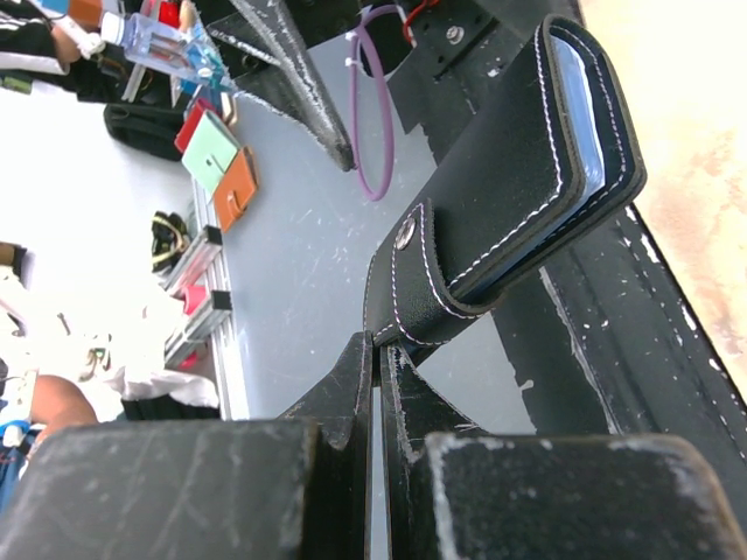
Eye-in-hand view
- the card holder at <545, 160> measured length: 7.6 centimeters
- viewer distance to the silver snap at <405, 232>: 12.7 centimeters
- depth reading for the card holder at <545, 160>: 8.5 centimeters
